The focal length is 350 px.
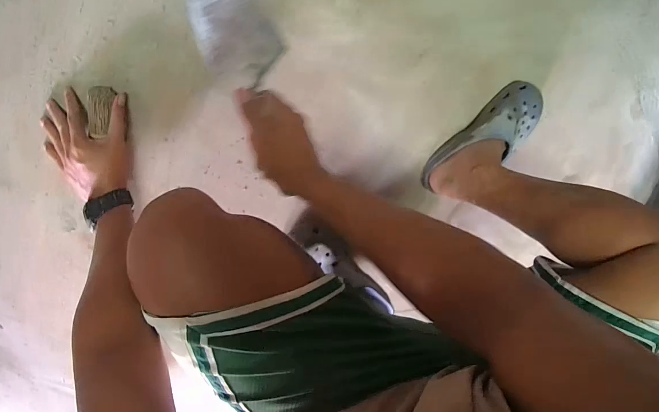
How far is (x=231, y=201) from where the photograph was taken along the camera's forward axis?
55.9 centimetres

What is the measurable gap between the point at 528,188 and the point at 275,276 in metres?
0.421

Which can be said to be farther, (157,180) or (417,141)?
(417,141)

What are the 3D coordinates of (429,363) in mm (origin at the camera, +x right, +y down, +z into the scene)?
(99, 166, 332)

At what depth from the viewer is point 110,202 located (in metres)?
0.407

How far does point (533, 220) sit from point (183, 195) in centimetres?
48.5

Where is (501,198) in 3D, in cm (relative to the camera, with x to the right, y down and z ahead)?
(28.0, -0.8, 52.8)

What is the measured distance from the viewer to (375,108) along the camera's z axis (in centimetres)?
54.8

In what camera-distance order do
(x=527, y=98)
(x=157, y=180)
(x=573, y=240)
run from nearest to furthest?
(x=573, y=240) → (x=157, y=180) → (x=527, y=98)

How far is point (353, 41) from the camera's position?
1.562 feet

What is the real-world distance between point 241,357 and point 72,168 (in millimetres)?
338

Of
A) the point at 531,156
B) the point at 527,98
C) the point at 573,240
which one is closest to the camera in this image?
the point at 573,240

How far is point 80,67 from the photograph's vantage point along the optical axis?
1.236 ft

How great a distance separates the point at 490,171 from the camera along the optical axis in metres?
0.548

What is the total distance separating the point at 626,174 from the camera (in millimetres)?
1014

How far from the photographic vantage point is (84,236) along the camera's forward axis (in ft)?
1.696

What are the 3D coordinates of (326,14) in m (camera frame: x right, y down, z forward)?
(-0.010, -0.263, 0.437)

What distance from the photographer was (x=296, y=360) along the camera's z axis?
30.1 centimetres

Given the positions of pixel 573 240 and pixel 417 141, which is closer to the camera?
pixel 573 240

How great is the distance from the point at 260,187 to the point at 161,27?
0.293 m

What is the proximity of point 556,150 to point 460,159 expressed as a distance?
40.9cm

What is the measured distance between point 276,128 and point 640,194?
5.668ft
